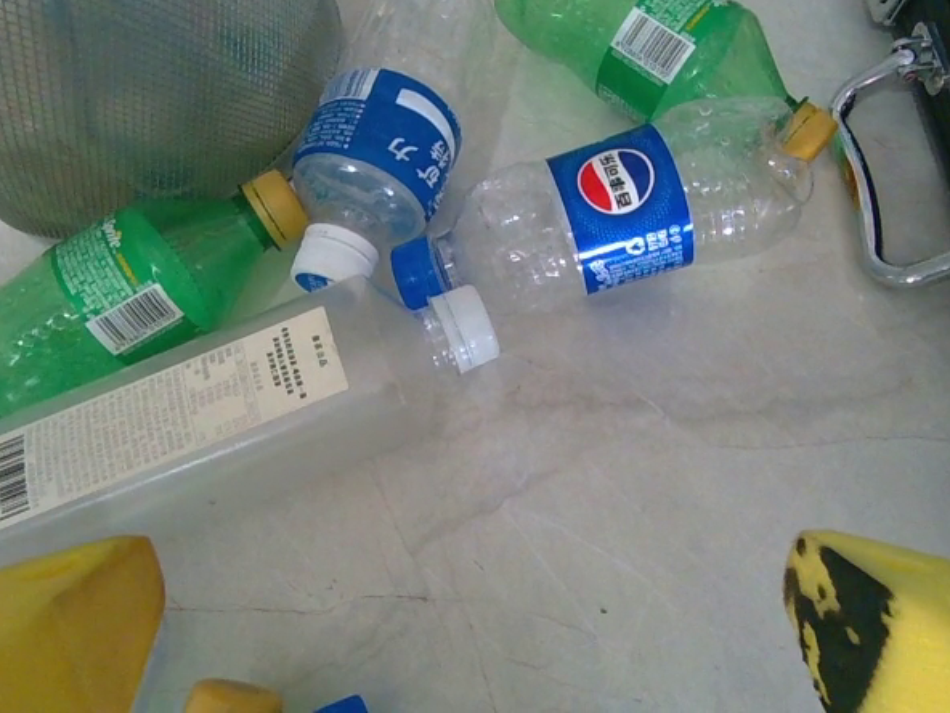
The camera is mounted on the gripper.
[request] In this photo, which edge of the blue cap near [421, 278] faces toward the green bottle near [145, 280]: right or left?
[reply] left
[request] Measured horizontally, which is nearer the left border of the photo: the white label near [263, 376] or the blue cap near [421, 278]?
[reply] the white label
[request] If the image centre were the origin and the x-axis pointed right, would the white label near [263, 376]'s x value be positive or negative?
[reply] negative
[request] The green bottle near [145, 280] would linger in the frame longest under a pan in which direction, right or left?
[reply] left
